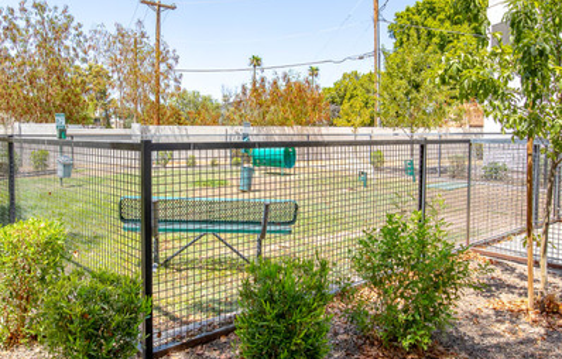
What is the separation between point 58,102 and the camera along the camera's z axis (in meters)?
22.8

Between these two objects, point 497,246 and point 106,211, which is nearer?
point 106,211

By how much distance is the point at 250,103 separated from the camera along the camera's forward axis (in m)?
29.9

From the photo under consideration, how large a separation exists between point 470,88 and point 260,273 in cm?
231

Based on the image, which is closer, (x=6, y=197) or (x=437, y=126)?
(x=6, y=197)

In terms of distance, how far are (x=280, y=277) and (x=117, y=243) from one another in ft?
4.52

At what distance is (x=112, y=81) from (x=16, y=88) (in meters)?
6.71

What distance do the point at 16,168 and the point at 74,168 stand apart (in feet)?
7.34

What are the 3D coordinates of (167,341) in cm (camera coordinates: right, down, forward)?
(-85, 119, 321)

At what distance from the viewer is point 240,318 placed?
2729 mm

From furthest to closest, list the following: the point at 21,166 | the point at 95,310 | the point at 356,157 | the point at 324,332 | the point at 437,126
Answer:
the point at 437,126
the point at 21,166
the point at 356,157
the point at 324,332
the point at 95,310

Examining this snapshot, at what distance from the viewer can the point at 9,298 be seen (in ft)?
10.3

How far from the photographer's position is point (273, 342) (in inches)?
103

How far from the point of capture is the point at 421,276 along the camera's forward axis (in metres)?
3.12

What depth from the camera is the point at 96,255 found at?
3.62 meters

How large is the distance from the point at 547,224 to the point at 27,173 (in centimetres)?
563

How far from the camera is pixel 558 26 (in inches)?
138

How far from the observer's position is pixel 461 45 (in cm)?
369

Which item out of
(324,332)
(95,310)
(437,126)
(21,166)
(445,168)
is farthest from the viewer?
(437,126)

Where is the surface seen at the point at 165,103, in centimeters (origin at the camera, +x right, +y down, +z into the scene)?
(-788, -516, 2848)

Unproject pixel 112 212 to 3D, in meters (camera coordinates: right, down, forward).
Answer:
(-1.33, 0.26, 3.31)

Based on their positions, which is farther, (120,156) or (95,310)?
(120,156)

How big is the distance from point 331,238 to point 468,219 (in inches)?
71.2
